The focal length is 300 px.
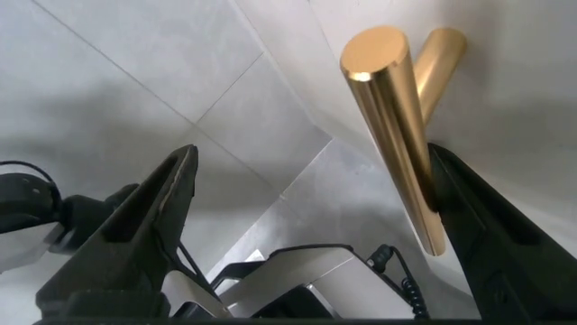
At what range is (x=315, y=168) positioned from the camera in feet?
2.841

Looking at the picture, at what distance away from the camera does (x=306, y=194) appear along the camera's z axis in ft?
2.869

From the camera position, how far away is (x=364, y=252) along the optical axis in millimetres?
724

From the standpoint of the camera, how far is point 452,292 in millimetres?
599

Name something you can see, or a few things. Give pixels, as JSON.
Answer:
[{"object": "gold handle", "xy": [396, 135]}]

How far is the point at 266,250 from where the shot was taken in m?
0.885

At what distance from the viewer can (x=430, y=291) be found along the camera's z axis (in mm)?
620

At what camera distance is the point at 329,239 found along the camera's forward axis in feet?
2.569
